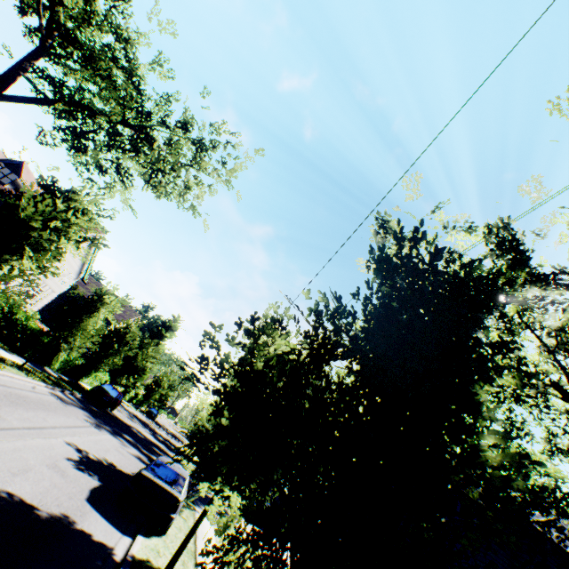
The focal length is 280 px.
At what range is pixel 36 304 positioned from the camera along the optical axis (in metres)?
32.4

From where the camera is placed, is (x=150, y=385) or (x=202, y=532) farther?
(x=150, y=385)

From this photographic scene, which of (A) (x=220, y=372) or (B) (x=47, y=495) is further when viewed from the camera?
(B) (x=47, y=495)

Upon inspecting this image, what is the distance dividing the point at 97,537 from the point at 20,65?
61.9 feet

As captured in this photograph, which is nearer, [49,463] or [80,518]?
[80,518]

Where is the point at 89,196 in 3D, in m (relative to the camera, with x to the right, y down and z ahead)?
(-7.75, -3.52, 11.30)

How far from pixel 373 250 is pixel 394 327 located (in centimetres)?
105

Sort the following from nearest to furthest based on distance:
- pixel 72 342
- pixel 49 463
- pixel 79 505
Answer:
pixel 79 505 < pixel 49 463 < pixel 72 342

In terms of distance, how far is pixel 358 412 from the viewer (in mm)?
2553

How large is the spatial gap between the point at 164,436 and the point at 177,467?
3710cm

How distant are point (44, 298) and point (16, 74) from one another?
27567 millimetres

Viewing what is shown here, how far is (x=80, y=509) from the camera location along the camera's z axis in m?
7.26

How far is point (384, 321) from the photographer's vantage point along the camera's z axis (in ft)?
10.6

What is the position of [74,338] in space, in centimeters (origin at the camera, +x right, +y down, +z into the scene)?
(-1241, 318, 1680)

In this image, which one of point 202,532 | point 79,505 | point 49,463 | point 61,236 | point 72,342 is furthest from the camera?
point 72,342

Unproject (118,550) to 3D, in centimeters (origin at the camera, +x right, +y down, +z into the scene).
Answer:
(-401, 644, 688)

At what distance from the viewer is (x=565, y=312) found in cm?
688

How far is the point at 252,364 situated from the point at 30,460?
8731 millimetres

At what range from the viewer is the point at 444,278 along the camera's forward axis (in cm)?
349

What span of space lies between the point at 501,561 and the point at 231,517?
15.7 meters

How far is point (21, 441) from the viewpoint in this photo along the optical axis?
8.26 metres

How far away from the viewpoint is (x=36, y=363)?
19516 millimetres

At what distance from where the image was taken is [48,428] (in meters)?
10.8
